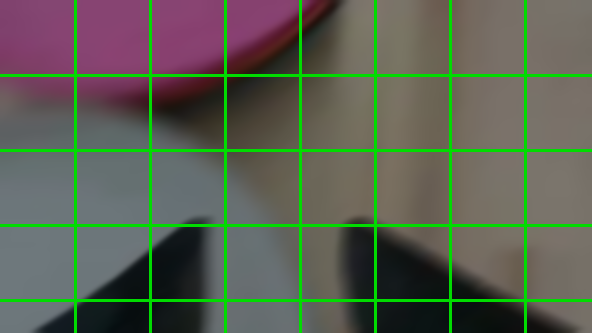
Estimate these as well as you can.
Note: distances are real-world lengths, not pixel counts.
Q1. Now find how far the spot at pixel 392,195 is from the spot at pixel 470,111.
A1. 7.1 cm.

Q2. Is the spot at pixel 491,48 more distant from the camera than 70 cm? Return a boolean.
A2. False

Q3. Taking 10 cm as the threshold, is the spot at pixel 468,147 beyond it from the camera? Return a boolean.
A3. True

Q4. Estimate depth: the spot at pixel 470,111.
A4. 33.3 cm.

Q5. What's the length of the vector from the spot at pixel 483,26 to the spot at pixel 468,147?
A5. 8.3 cm.

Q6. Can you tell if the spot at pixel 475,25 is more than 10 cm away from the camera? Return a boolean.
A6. True

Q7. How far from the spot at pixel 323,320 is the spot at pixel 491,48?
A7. 19.8 cm.

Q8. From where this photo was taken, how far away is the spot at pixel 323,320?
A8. 30.3 cm.

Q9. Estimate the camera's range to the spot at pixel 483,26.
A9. 34.9 cm.

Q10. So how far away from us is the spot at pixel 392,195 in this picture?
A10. 32.1 cm.

